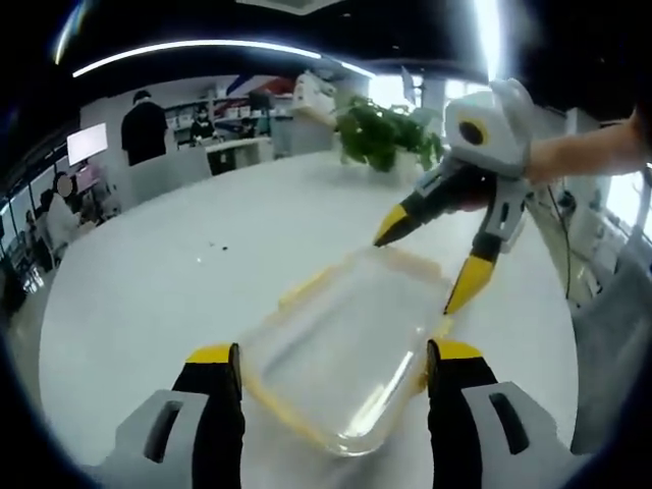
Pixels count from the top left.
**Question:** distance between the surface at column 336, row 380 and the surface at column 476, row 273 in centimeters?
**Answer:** 13.6

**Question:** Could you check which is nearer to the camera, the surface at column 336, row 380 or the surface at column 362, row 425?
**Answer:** surface at column 362, row 425

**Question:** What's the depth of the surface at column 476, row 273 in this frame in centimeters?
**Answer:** 13.1

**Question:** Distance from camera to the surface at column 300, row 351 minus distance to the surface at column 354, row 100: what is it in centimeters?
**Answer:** -45.1

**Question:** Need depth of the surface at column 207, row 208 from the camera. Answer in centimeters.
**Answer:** 49.1

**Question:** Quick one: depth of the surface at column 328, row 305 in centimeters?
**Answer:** 21.8

